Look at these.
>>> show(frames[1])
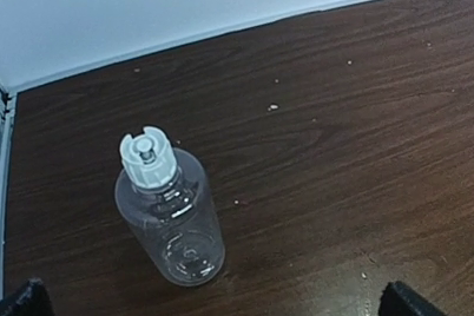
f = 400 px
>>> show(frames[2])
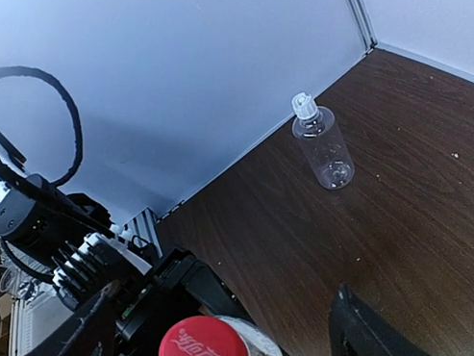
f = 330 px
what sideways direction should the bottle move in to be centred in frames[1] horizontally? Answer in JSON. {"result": "right"}
